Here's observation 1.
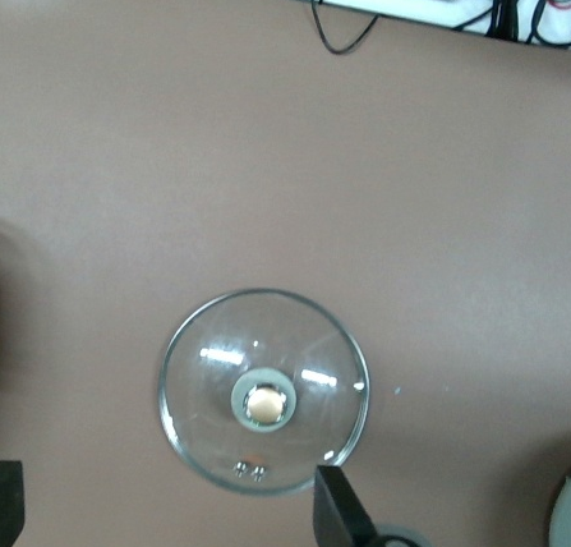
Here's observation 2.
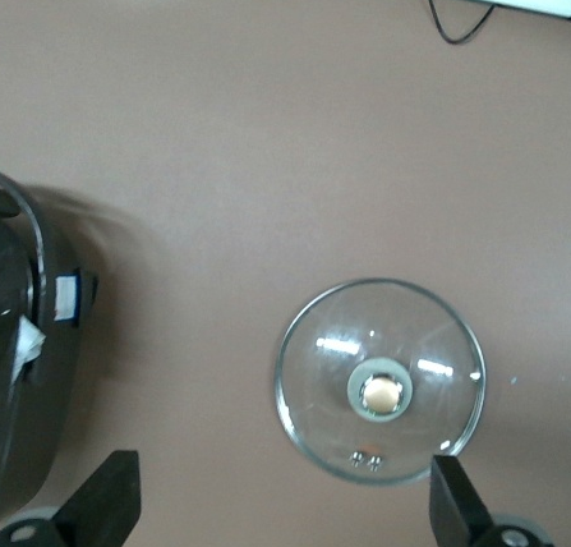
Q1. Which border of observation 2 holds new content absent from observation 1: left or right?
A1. left

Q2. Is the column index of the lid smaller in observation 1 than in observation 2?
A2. yes

